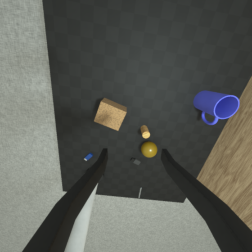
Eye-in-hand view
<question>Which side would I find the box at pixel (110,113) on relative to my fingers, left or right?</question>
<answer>The box at pixel (110,113)? left.</answer>
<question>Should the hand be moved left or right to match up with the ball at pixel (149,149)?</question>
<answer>Easy: right.</answer>
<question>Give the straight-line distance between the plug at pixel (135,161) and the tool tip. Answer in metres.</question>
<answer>Roughly 0.418 m.</answer>
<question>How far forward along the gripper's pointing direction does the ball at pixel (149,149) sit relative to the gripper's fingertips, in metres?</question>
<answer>0.269 m from the fingertips.</answer>
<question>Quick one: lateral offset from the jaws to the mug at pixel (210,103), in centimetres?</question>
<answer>Just about 24.6 cm right.</answer>
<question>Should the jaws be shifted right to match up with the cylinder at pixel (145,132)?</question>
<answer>yes</answer>
